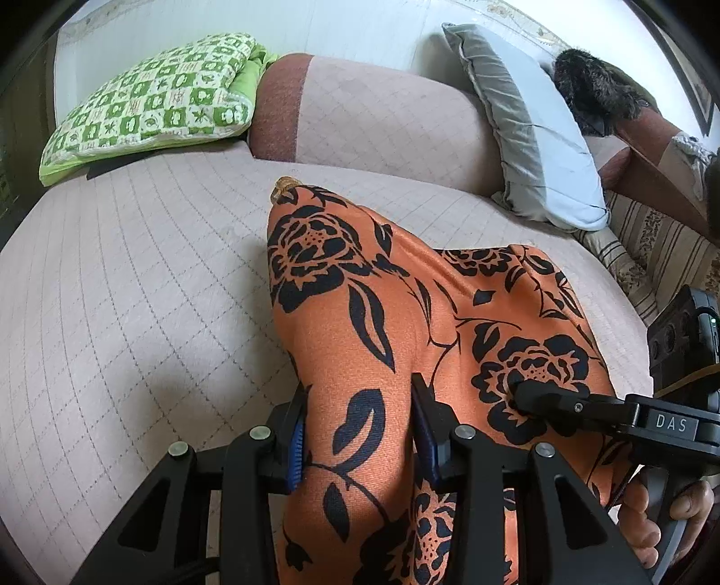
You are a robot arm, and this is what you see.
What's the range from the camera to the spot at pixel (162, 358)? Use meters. roughly 0.165 meters
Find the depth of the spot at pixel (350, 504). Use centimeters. roughly 6.7 centimeters
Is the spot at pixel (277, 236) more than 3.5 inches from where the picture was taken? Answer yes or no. yes
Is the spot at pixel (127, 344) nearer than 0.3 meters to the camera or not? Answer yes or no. yes
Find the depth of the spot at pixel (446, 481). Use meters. roughly 0.061 meters
